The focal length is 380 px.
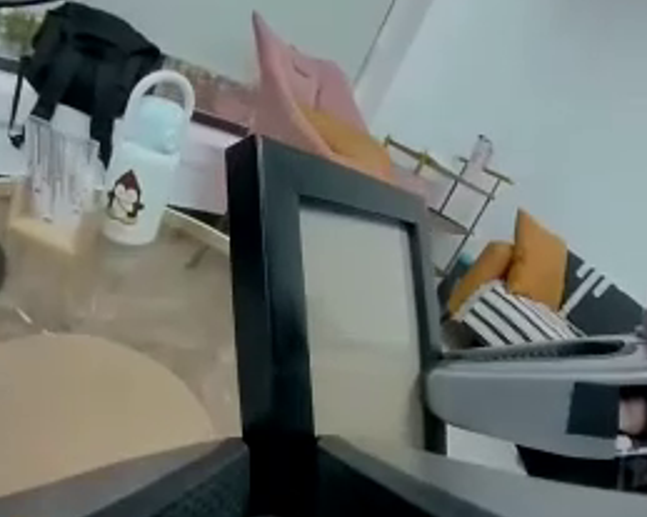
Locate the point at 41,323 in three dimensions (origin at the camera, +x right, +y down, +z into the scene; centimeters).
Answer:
(-26.6, 6.3, 29.7)

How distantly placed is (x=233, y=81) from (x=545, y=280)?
5.442 feet

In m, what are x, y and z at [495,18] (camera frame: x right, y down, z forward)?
(0.900, -1.212, 1.663)

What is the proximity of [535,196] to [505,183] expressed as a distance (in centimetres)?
20.9

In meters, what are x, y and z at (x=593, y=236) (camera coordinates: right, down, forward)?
(1.449, -0.117, 1.819)

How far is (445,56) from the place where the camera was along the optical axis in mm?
1649

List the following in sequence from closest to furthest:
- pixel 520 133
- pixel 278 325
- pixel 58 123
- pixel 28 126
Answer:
pixel 278 325, pixel 28 126, pixel 58 123, pixel 520 133

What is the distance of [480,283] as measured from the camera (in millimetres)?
1604

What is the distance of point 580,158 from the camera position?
1.88 metres

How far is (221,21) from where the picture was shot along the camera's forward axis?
127.4 cm

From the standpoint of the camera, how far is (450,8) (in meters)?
1.51

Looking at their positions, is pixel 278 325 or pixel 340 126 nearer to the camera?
pixel 278 325

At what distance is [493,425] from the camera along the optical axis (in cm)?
13.9

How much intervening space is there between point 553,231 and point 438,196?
680 millimetres

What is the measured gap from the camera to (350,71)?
1686mm

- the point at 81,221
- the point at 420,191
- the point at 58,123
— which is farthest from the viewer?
the point at 420,191

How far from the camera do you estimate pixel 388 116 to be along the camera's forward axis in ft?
5.53

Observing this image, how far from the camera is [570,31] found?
1887mm

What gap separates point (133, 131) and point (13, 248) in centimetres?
19.3

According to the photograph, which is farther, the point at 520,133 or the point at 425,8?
the point at 520,133

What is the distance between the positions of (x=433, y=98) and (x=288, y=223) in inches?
74.85

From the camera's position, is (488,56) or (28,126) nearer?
(28,126)

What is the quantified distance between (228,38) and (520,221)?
1459 millimetres
